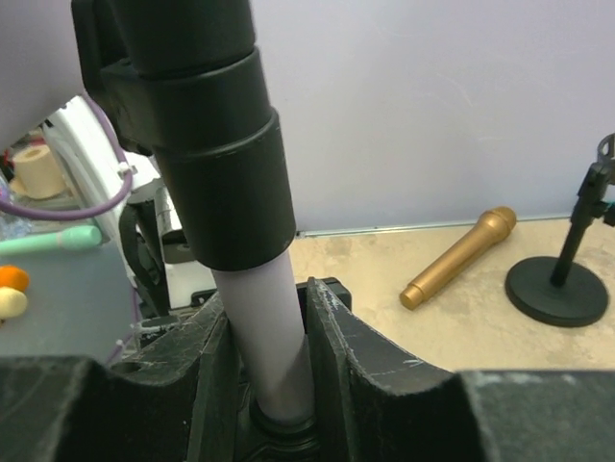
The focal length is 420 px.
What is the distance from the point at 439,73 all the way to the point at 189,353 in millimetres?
621

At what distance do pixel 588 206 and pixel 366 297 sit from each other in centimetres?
28.1

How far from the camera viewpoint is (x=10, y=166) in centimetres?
101.2

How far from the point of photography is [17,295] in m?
0.616

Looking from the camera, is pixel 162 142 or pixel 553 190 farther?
pixel 553 190

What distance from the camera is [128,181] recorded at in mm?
333

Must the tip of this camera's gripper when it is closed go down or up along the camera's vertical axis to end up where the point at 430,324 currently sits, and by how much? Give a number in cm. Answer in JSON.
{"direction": "down", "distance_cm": 9.2}

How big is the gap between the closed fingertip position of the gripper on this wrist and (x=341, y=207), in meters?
0.613

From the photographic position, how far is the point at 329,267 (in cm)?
65.4

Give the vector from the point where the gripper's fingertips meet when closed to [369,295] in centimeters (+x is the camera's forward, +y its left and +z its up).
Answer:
(45.2, -9.9, -6.3)

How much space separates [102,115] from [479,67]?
1.658 feet

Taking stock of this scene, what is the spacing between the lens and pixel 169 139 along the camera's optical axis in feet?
0.265

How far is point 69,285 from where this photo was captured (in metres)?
0.678

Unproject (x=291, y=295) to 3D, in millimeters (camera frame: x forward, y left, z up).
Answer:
(108, 4, -17)

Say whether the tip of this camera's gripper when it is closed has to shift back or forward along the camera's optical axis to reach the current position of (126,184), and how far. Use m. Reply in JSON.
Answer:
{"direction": "forward", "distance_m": 0.184}

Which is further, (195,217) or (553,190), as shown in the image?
(553,190)

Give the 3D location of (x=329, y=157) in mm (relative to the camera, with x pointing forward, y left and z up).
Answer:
(695, -34, 121)

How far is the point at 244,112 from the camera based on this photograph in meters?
0.082

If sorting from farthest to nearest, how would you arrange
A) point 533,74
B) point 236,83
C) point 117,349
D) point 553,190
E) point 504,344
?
point 553,190 > point 533,74 > point 117,349 > point 504,344 > point 236,83

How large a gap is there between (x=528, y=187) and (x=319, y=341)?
0.715 meters

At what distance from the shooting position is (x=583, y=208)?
0.471m

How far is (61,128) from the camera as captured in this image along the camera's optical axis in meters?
0.344

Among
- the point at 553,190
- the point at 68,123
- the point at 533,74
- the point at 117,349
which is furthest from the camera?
the point at 553,190

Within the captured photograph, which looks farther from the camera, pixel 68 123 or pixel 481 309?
pixel 481 309

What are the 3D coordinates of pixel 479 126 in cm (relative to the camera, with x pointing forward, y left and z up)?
(65.3, -26.1, 15.8)

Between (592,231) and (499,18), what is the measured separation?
339mm

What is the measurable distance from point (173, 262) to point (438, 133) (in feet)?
1.720
